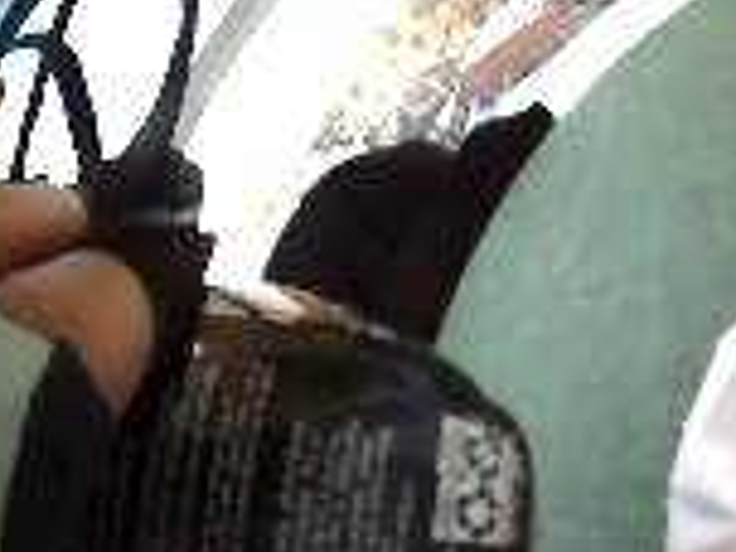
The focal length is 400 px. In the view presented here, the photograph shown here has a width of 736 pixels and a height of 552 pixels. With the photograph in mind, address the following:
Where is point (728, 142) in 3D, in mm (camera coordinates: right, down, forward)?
(169, -75, 131)

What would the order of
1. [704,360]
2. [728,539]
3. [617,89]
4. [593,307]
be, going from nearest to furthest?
[728,539]
[704,360]
[593,307]
[617,89]

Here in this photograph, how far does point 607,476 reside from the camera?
0.419ft

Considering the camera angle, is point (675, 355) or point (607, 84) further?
point (607, 84)

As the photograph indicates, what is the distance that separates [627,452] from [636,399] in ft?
0.077

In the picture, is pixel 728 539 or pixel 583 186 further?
pixel 583 186

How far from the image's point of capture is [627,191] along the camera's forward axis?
182 millimetres

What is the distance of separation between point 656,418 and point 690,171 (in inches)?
5.01

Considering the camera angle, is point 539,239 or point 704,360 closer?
point 704,360

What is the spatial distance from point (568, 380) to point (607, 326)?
0.107 feet

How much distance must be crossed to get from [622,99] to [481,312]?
0.182m

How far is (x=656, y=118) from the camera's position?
0.603 ft

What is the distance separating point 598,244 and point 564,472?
0.121 metres

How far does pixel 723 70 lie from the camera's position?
148mm

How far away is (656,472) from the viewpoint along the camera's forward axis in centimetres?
10.9

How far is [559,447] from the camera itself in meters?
0.157

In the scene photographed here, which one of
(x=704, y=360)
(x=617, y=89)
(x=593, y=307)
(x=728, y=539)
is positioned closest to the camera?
(x=728, y=539)

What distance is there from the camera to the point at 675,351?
122 millimetres

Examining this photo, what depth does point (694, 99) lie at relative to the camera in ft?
0.529

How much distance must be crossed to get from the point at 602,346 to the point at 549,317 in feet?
0.140

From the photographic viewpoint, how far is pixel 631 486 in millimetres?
115

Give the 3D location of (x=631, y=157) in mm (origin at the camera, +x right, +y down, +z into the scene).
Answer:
(147, -75, 189)

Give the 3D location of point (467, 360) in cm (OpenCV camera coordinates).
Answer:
(6.3, 5.5, 25.1)
